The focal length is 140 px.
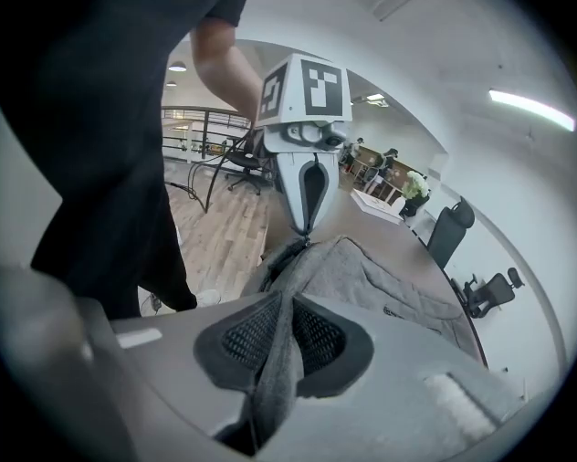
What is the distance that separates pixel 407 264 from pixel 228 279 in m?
1.00

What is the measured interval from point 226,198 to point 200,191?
1.222 feet

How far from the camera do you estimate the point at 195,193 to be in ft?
4.79

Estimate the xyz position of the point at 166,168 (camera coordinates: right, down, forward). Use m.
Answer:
(-1.986, -1.001, 1.681)

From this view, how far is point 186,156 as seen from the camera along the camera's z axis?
202.7 cm

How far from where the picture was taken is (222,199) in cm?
152.0

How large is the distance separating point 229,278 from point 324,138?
1014mm

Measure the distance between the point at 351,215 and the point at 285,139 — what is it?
1.444 ft

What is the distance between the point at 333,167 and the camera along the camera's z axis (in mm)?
166

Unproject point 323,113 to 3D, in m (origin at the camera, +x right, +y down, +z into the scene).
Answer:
(0.033, -0.110, 0.103)

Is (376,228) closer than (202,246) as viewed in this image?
Yes

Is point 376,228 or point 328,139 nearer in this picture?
point 328,139

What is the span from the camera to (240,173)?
6.408 feet

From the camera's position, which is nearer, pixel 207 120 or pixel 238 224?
pixel 238 224

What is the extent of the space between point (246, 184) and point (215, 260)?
4.307 feet

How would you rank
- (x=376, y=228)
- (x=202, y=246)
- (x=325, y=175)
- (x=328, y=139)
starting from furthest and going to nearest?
(x=202, y=246)
(x=376, y=228)
(x=325, y=175)
(x=328, y=139)

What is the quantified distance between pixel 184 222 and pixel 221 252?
1.646 ft

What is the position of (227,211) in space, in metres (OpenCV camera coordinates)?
(-0.655, -0.209, 1.406)

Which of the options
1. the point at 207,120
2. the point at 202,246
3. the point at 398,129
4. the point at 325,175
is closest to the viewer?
the point at 325,175

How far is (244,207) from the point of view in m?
1.53

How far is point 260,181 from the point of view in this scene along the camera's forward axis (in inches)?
80.43

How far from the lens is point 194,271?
85.6cm

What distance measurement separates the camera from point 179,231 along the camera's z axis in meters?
1.02
